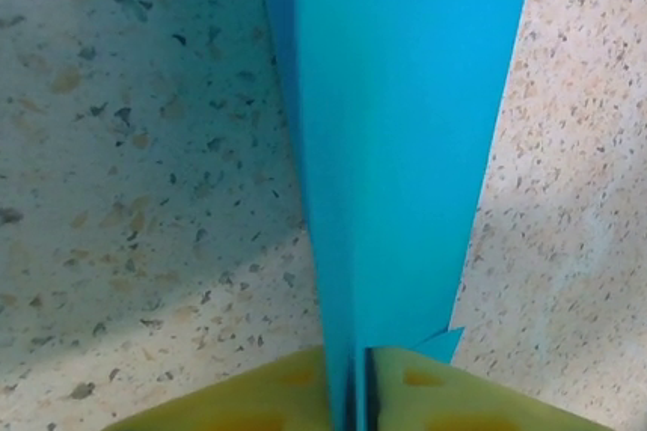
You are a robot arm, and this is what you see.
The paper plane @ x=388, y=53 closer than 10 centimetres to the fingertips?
yes
